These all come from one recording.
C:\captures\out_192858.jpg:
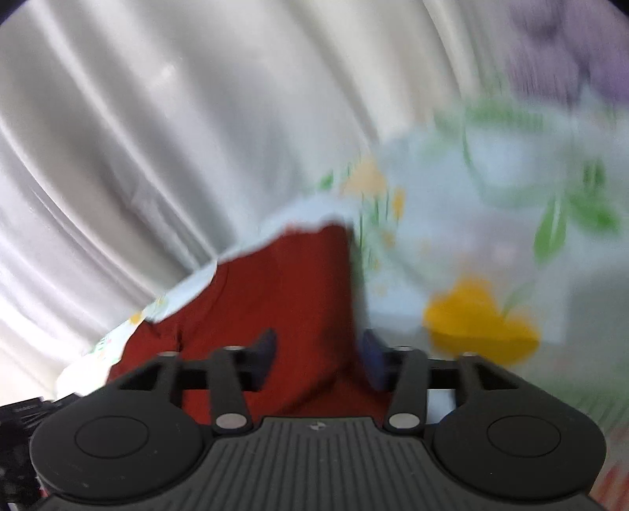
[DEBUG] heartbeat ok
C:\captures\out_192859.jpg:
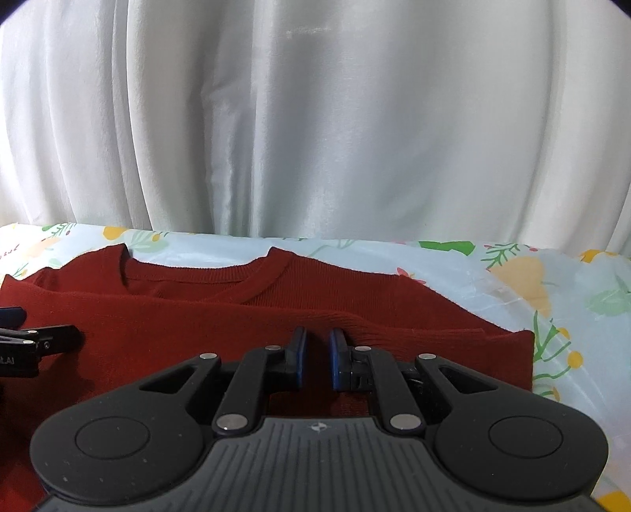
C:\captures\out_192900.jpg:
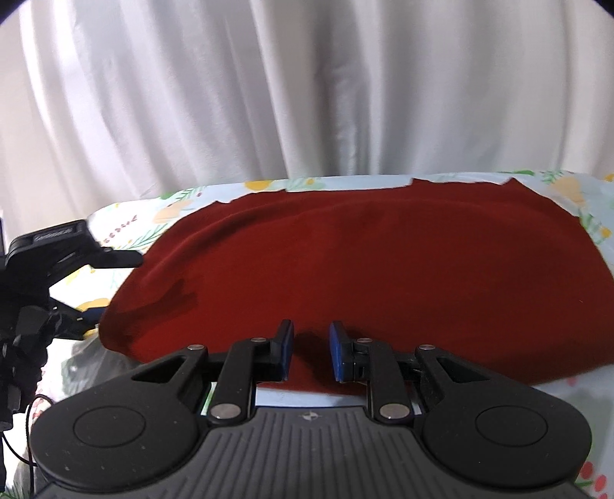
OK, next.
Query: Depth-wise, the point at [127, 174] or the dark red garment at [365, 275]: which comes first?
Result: The dark red garment at [365, 275]
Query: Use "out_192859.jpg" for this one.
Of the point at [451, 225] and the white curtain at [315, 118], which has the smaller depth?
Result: The white curtain at [315, 118]
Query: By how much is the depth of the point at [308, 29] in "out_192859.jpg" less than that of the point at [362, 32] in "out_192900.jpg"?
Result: 7.6 cm
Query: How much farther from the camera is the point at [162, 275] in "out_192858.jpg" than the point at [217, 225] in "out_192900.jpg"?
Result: 19.9 cm
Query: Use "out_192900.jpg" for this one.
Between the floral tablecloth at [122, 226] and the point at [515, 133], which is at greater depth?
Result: The floral tablecloth at [122, 226]
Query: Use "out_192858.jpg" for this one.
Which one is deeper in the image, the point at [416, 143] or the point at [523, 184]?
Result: The point at [416, 143]
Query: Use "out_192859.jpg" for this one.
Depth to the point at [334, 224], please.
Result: ~34.1 cm
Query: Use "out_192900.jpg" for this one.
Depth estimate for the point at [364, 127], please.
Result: ~39.2 cm
